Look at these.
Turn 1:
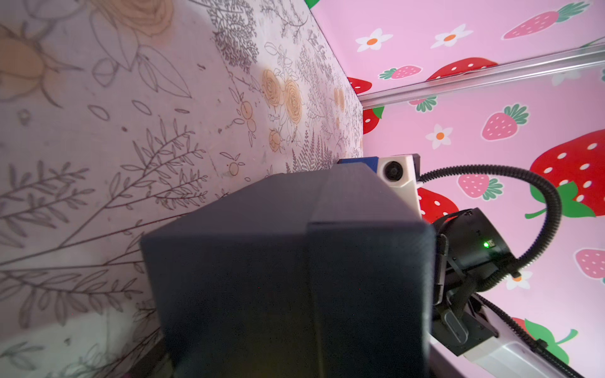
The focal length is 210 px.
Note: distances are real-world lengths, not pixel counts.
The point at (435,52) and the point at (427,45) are forty millimetres apart.
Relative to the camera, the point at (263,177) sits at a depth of one hundred fifty-four millimetres.
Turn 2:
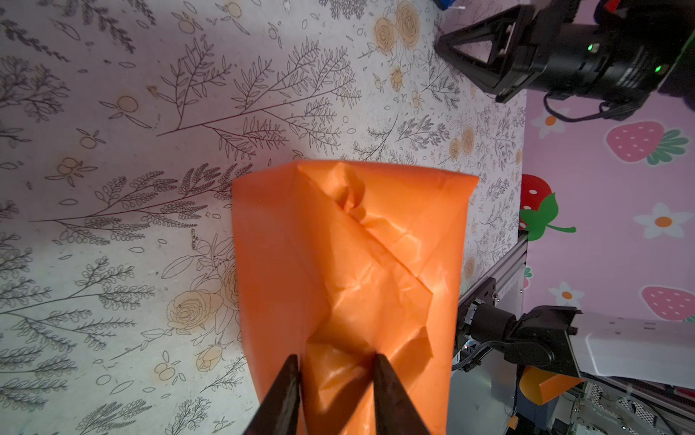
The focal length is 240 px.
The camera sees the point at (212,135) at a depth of one hundred fifty-eight millimetres.
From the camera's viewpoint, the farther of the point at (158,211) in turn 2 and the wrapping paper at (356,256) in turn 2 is the point at (158,211) in turn 2.
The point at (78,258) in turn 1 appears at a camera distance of sixty-five millimetres.
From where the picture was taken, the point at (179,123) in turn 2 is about one hundred forty-seven millimetres away.
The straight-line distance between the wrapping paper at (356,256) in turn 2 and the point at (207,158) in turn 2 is one hundred thirty-four millimetres.
